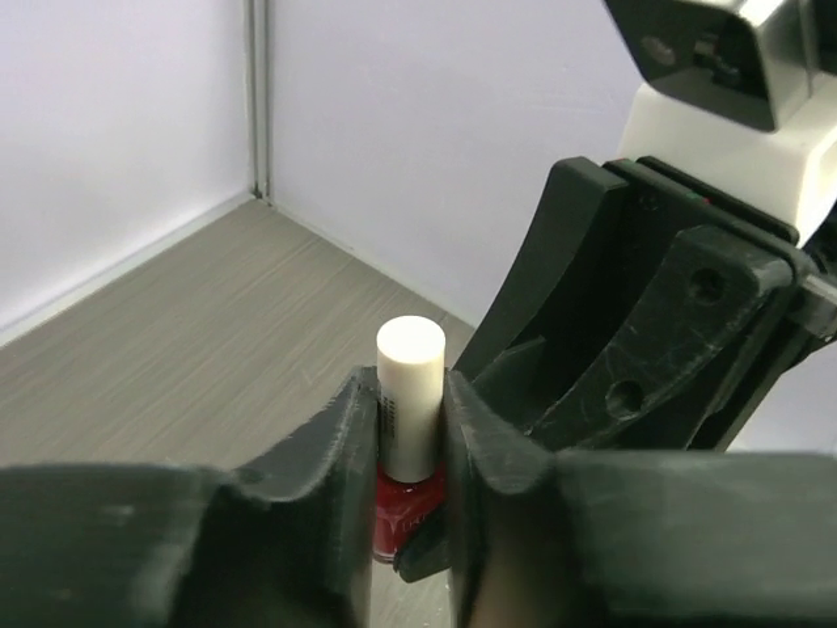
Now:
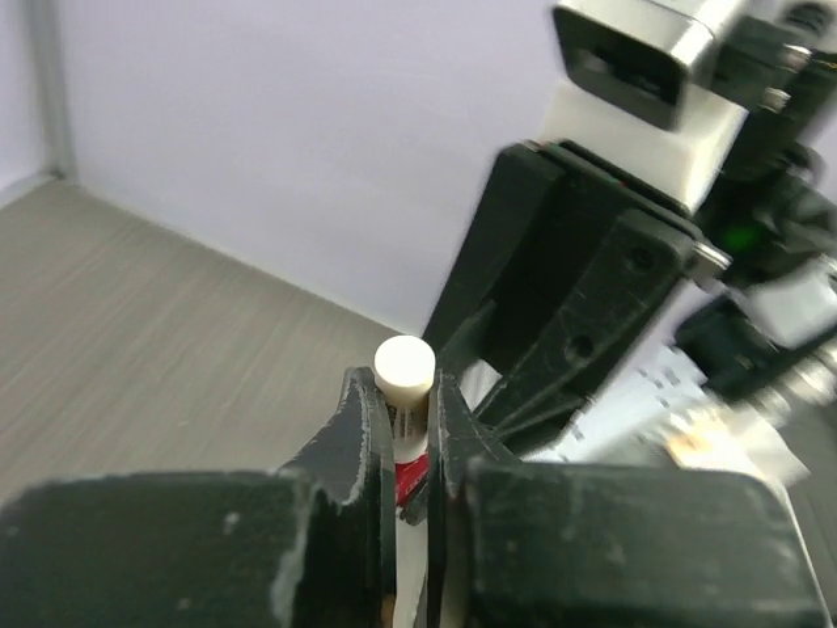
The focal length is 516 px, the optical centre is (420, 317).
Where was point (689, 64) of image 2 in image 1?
moved
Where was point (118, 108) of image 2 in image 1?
[309, 138]
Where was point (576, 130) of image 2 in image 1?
moved
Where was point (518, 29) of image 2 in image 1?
hidden
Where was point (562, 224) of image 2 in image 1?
moved
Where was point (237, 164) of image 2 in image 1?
[404, 190]
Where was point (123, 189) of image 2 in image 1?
[306, 208]
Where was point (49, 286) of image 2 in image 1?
[238, 290]
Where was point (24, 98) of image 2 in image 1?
[241, 131]
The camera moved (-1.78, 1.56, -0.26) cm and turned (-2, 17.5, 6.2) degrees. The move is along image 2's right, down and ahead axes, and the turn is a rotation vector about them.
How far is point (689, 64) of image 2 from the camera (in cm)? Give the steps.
Match in image 1: it moved, so can't triangulate
Depth by eye ≈ 11.9 cm
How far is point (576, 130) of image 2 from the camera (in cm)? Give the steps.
Match in image 1: it moved, so can't triangulate
Depth by eye ≈ 16.9 cm
